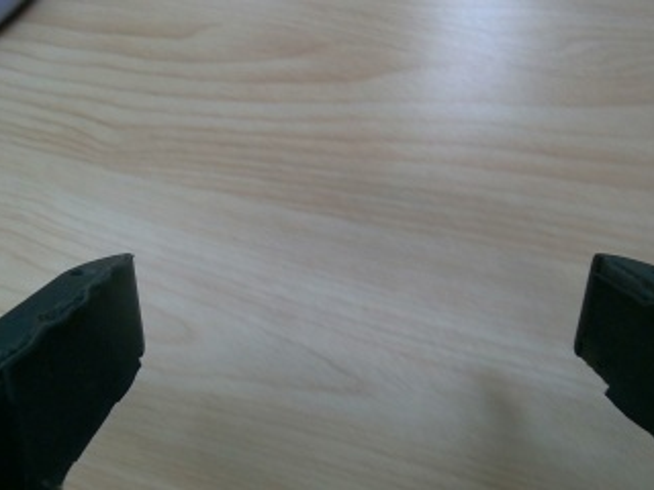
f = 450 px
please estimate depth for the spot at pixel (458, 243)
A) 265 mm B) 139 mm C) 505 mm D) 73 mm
B
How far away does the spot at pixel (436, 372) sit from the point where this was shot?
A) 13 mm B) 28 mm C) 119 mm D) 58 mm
C
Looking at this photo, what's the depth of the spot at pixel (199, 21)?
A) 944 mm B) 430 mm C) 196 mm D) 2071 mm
C
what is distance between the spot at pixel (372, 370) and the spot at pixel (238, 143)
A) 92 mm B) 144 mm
A
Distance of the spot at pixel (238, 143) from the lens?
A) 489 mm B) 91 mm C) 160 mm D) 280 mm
C
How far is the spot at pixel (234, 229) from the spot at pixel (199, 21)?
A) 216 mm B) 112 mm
B
